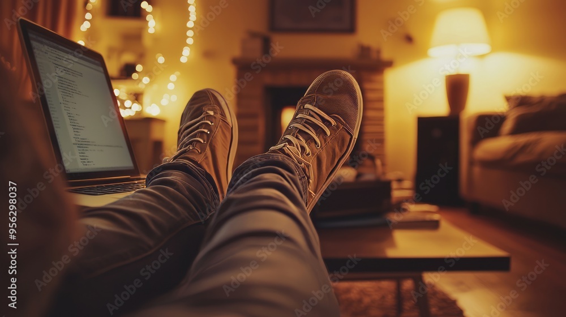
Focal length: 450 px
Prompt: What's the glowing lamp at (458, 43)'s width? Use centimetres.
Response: I'd say 30.7 centimetres.

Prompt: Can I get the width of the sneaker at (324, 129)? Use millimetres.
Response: It's about 118 millimetres across.

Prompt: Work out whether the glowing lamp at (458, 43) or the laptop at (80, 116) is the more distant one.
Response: I'd go with the glowing lamp.

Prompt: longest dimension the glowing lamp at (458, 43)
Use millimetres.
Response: Probably 545 millimetres.

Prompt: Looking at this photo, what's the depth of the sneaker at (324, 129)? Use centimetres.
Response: The sneaker at (324, 129) sits about 76.3 centimetres away.

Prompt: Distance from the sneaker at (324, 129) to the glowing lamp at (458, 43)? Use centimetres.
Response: I get 176.6 centimetres.

